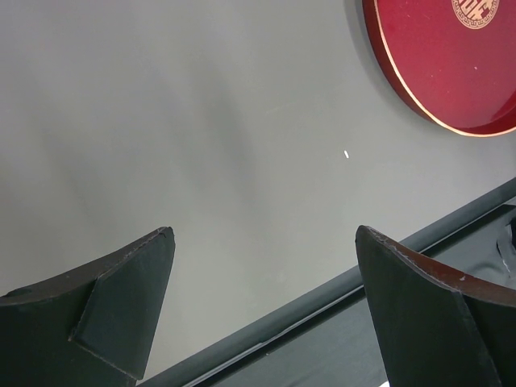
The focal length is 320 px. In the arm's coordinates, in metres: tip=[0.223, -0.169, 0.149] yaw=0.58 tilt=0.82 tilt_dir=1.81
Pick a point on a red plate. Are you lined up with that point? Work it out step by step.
Red plate: at (445, 52)
Spot straight below the gripper: (213, 200)
Gap right in the picture ≈ 0.247 m
Gap up in the picture ≈ 0.149 m
Picture right, in the arm's axes = (cos(yaw), sin(yaw)) = (cos(0.58), sin(0.58)) = (0.836, 0.548)
Picture up, in the arm's axes = (-sin(yaw), cos(yaw)) = (-0.548, 0.836)
Move = gap right × picture right + gap up × picture up = 0.247 × (0.836, 0.548) + 0.149 × (-0.548, 0.836) = (0.125, 0.260) m
New position = tip + move = (0.223, -0.169) + (0.125, 0.260) = (0.348, 0.091) m
Length of the move = √(0.125² + 0.260²) = 0.288 m
Lined up (within 0.02 m)? 0.288 ≥ 0.02, so no
